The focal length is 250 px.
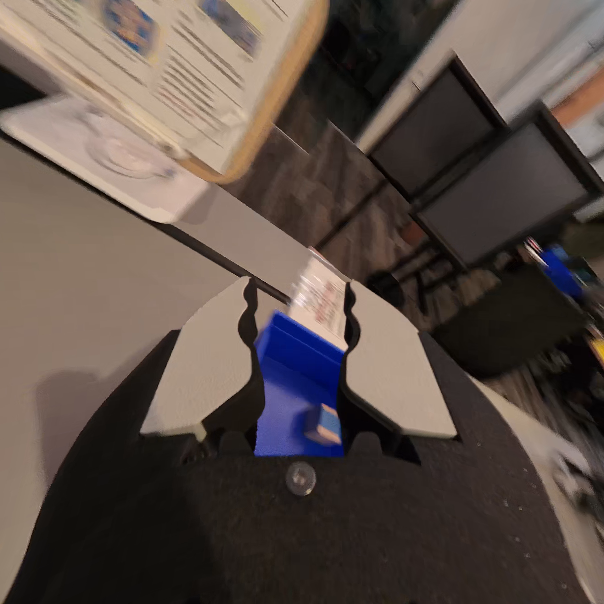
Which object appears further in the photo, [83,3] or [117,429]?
[83,3]

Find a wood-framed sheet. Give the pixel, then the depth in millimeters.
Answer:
(182, 65), 261 millimeters

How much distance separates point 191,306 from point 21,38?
0.992 ft

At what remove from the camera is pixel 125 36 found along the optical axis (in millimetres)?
247

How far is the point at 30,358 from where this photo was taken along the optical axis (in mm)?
248

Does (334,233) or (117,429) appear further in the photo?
(334,233)

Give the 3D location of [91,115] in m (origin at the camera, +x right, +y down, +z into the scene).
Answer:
(-0.327, -0.289, 0.393)

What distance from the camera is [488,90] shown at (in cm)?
288.6

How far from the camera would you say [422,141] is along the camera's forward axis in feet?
2.574

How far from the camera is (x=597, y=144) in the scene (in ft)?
10.522

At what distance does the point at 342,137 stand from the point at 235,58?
12.348 feet

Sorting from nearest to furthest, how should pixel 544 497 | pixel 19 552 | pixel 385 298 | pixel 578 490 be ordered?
pixel 544 497 < pixel 19 552 < pixel 578 490 < pixel 385 298

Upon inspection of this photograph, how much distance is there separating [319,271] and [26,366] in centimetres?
47.2

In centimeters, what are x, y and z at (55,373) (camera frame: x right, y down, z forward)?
(-24.7, 7.2, 25.4)

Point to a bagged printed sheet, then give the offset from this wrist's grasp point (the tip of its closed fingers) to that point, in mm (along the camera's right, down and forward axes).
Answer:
(320, 304), offset (39, 14, 388)

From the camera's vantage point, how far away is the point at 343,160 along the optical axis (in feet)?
9.977

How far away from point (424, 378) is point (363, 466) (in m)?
0.035

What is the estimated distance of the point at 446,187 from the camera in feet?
2.083

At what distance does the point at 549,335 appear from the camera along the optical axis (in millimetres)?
947
